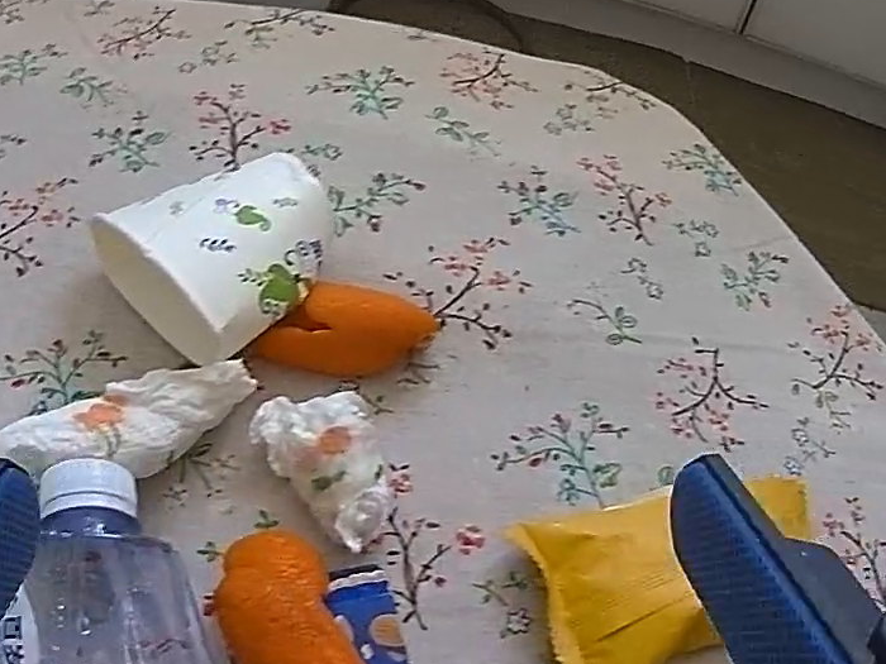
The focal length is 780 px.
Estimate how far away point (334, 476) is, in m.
0.25
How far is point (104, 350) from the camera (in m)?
0.30
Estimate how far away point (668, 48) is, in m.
0.99
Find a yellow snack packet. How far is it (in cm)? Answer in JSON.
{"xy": [623, 605], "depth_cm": 22.7}
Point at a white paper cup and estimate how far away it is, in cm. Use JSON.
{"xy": [215, 256], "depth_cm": 27.6}
